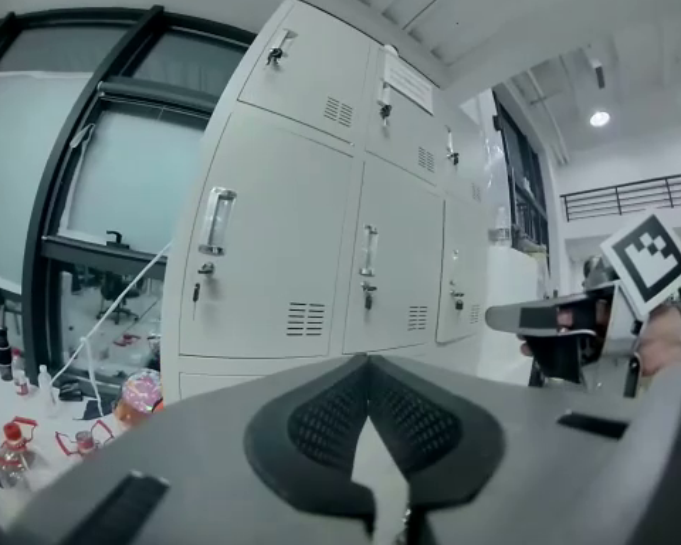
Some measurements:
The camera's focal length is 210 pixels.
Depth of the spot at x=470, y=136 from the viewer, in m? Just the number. 0.675
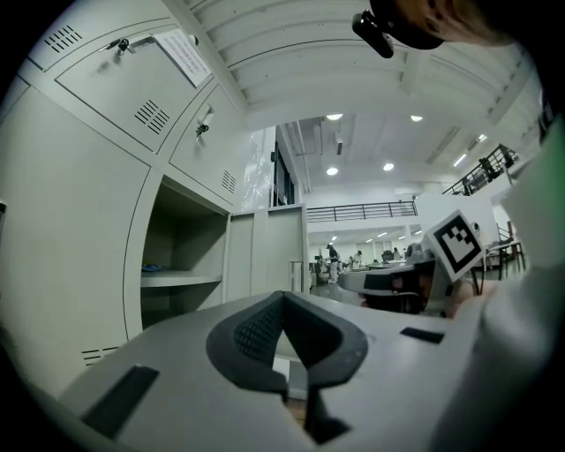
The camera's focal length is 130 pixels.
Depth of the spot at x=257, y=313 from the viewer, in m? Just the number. 0.071
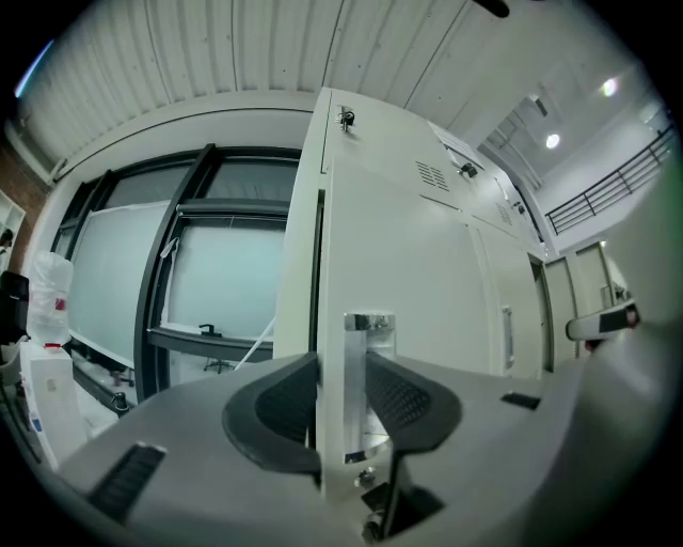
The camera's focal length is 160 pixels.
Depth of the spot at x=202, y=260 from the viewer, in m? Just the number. 0.850
